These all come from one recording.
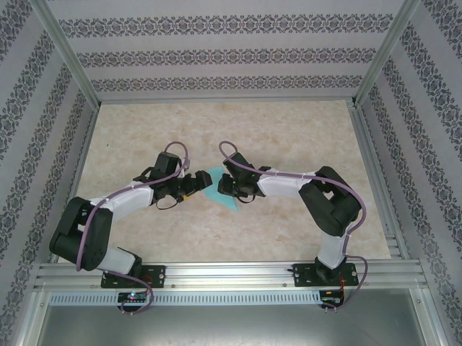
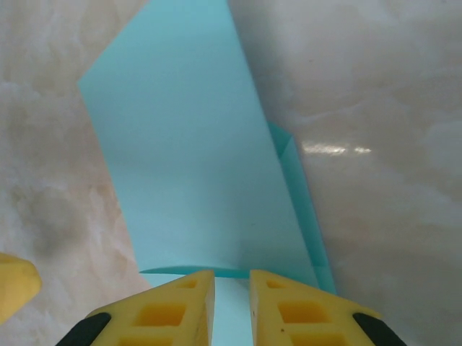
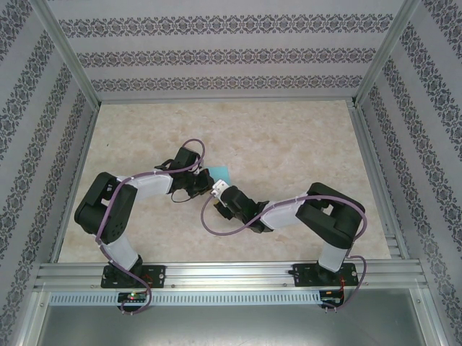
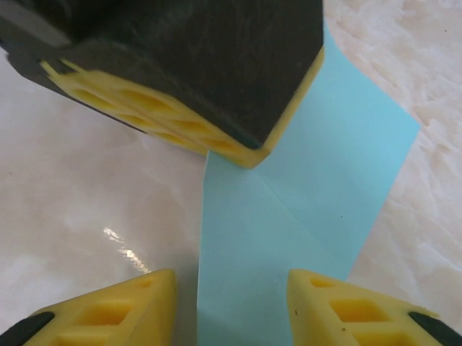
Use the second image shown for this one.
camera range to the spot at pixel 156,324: 2.8 inches
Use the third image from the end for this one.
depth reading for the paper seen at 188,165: 4.5 inches
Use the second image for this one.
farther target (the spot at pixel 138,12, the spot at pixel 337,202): the spot at pixel 138,12
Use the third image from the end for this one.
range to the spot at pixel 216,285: 4.5 inches
